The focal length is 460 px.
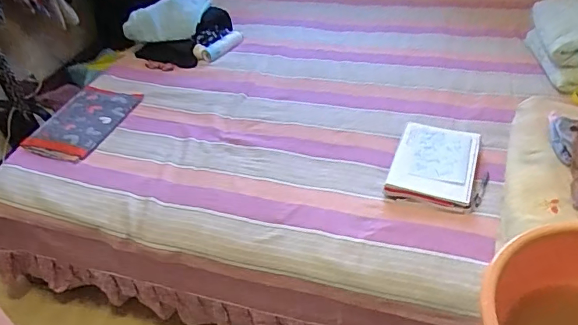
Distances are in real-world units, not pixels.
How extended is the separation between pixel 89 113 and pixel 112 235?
1.942ft

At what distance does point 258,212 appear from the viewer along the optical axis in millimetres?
1284

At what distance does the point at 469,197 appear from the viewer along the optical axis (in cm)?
119.3

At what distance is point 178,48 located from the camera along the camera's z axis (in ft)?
6.549

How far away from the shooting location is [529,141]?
45.21 inches

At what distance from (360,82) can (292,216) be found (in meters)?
0.766

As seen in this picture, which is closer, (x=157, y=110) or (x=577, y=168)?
(x=577, y=168)

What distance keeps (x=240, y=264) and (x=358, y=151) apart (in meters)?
0.497

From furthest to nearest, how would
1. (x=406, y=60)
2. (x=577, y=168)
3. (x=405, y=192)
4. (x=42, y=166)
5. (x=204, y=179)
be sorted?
(x=406, y=60)
(x=42, y=166)
(x=204, y=179)
(x=405, y=192)
(x=577, y=168)

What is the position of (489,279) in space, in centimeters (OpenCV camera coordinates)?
(25.3, 14.7, 58.3)

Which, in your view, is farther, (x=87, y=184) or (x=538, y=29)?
(x=538, y=29)

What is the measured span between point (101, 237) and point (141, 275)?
0.543ft

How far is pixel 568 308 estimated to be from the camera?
66.1cm

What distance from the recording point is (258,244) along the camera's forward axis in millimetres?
1218

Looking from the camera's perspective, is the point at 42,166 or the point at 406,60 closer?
the point at 42,166

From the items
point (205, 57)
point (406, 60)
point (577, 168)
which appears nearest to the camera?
point (577, 168)

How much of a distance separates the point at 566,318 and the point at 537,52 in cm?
118.7

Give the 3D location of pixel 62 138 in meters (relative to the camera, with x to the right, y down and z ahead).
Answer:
(-0.769, -0.082, 1.569)

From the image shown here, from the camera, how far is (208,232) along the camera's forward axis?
1.269 meters

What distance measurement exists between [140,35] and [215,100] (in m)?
0.623

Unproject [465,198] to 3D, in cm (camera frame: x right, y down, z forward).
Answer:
(45.3, 9.2, 118.3)

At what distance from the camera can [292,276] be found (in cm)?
115.9

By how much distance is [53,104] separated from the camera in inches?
86.98
